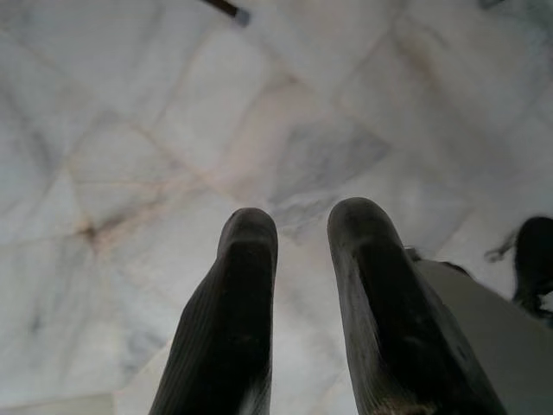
need distance the surface at (x=390, y=19) to the surface at (x=111, y=300)
[m] Digits only.
0.744
Is the surface at (x=422, y=61) less than 0.27 metres out from the lens? (Y/N)
N.
I want to know how far the surface at (x=460, y=243) is from the surface at (x=235, y=138). [m] Digits only.
0.446
How far does the surface at (x=111, y=300) lie from the point of view of this shot (m)? Digits only.
0.685
